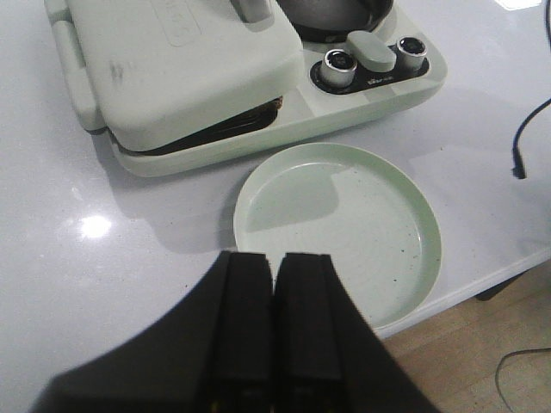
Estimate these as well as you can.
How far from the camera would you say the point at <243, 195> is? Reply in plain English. The point at <243, 195> sits 38 centimeters from the camera.
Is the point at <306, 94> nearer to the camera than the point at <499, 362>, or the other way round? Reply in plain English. Weighing the point at <499, 362> against the point at <306, 94> for camera distance, the nearer is the point at <306, 94>.
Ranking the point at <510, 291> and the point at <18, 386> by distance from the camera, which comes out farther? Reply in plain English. Between the point at <18, 386> and the point at <510, 291>, the one that lies farther from the camera is the point at <510, 291>.
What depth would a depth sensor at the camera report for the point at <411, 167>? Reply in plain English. In camera coordinates, the point at <411, 167> has a depth of 44 centimeters.
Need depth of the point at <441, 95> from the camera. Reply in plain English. The point at <441, 95> lies at roughly 51 centimeters from the camera.
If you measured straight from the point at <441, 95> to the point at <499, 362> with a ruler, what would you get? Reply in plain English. The distance of the point at <441, 95> from the point at <499, 362> is about 90 centimeters.
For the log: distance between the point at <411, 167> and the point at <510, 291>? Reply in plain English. distance from the point at <411, 167> to the point at <510, 291> is roughly 99 centimeters
